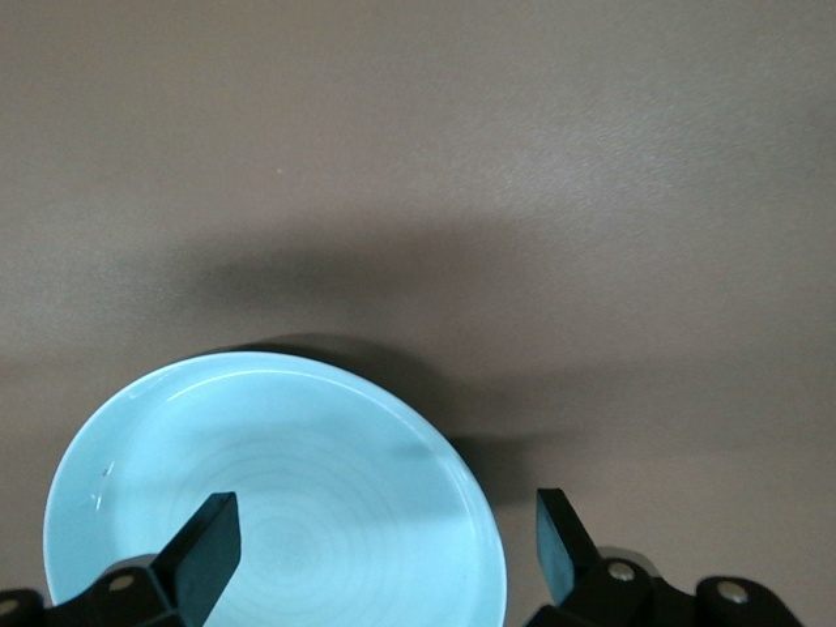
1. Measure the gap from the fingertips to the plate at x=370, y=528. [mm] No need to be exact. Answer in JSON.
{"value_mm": 56}
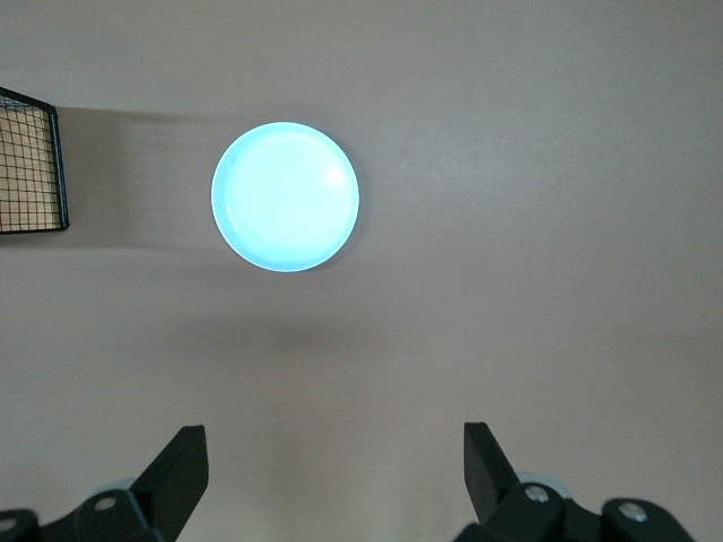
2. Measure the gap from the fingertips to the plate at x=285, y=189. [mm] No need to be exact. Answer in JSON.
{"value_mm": 441}
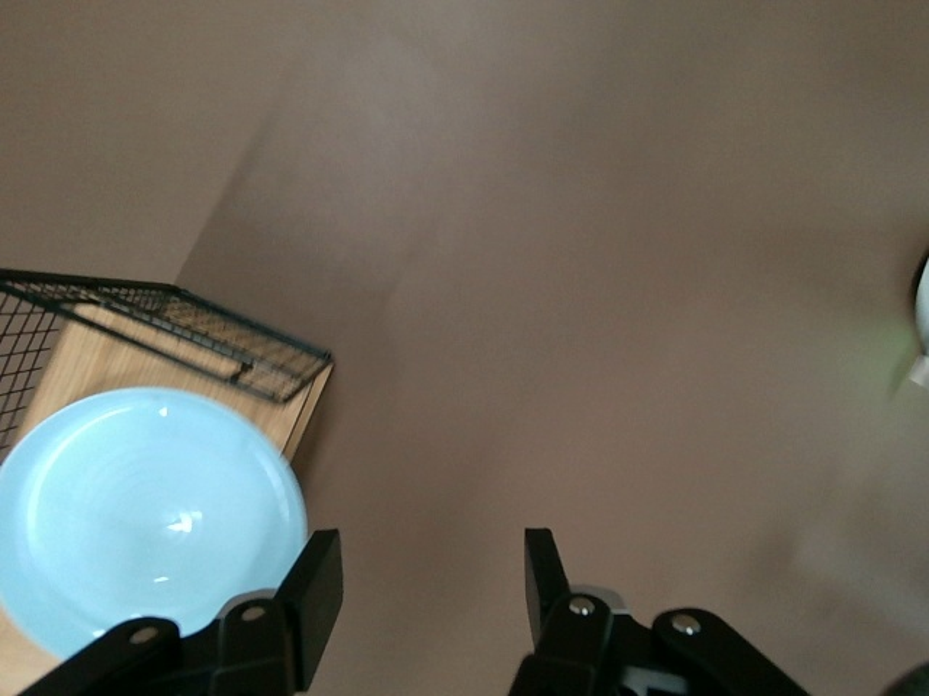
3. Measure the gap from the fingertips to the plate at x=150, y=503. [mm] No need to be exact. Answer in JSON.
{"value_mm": 256}
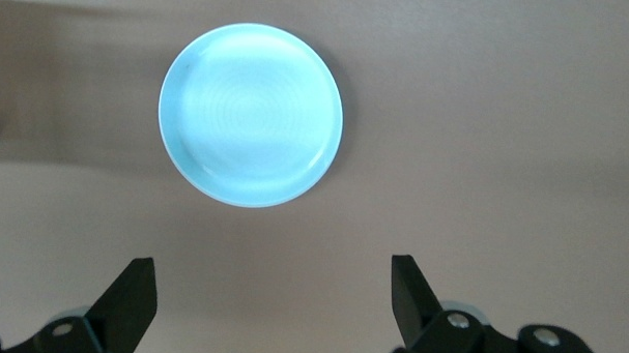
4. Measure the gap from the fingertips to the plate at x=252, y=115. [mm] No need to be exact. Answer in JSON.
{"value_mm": 267}
